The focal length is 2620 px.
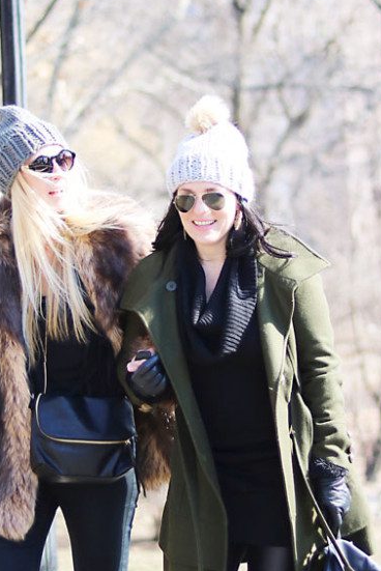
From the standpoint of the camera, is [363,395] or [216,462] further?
[363,395]

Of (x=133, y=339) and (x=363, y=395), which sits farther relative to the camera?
(x=363, y=395)

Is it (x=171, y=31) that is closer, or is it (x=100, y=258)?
(x=100, y=258)

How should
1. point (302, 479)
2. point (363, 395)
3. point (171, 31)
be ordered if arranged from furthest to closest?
point (363, 395) → point (171, 31) → point (302, 479)

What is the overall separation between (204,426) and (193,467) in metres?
0.15

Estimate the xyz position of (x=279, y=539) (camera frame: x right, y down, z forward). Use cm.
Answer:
(25, 70, 727)

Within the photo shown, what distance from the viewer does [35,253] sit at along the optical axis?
7.69 meters

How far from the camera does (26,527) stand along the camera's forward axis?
24.1 ft

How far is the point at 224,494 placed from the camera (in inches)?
289

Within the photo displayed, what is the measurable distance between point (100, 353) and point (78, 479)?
47 cm

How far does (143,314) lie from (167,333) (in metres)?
0.11

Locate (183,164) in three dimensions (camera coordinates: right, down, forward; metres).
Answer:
(-0.02, -0.35, 7.52)

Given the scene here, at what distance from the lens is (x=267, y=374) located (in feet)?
23.5

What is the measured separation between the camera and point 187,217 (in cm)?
749

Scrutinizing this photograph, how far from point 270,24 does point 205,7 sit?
3.85 feet

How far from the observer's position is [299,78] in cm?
4175

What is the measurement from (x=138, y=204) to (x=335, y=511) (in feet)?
5.33

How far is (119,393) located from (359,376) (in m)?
45.8

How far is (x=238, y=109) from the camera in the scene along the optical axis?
131ft

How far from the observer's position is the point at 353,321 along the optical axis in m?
50.2

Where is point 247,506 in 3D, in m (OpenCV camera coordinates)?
(0.16, 0.62, 7.32)

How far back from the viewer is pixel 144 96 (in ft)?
161

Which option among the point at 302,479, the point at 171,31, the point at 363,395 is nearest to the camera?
the point at 302,479
